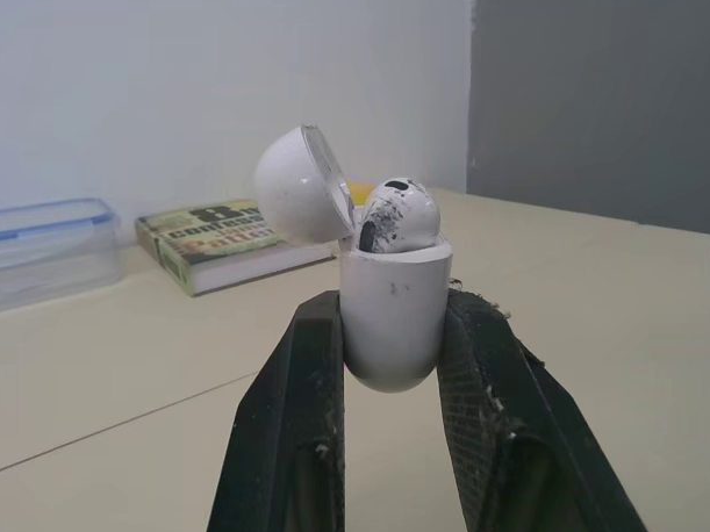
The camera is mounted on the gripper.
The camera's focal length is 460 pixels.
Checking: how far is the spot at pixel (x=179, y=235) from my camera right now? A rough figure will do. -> 20 inches.
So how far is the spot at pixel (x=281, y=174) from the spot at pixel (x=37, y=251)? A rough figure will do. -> 17 inches.
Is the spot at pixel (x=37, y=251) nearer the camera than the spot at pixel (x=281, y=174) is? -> No.
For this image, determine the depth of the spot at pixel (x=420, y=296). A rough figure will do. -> 3 inches.
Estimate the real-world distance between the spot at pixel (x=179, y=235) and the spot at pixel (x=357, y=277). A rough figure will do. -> 19 inches.
